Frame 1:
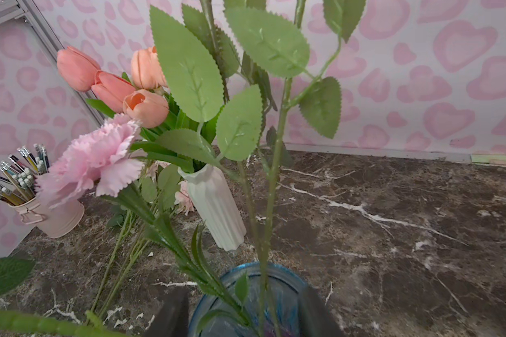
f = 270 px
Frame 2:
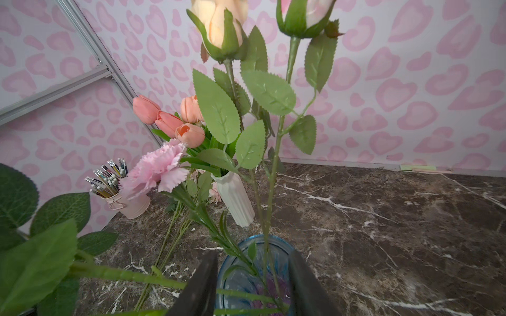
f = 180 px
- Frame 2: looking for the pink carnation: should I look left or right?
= left
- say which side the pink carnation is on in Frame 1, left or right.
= left
